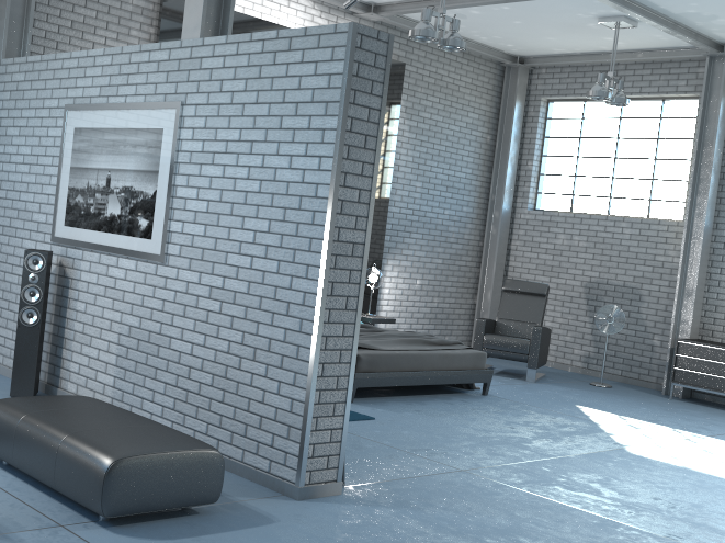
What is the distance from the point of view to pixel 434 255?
1256cm

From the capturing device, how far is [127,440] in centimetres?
450

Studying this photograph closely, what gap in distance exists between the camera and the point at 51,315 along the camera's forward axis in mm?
7075

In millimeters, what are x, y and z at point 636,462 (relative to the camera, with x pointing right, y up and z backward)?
(2006, -1397, -7164)

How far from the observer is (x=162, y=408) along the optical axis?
6006 mm

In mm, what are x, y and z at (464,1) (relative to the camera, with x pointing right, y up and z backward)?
(1050, 2782, -10062)

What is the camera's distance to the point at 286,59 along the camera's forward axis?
17.6 feet

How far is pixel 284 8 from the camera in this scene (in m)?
10.4

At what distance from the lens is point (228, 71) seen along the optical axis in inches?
225

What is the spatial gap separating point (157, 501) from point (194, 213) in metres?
2.03

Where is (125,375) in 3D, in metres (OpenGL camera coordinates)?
(-1.55, -0.68, -6.32)

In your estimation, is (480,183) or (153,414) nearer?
(153,414)

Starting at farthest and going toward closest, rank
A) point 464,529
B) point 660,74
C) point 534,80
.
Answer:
1. point 534,80
2. point 660,74
3. point 464,529

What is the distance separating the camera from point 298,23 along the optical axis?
10539 millimetres

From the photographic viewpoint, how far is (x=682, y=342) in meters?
10.8

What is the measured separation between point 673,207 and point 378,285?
3716mm

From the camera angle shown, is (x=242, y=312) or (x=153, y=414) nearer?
(x=242, y=312)

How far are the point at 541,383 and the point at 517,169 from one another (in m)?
3.46

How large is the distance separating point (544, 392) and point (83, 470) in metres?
6.73

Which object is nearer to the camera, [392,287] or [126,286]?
[126,286]

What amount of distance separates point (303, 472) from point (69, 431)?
1229 millimetres

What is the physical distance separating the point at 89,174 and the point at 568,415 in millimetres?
4808

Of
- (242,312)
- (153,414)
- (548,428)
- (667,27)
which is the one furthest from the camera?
(667,27)
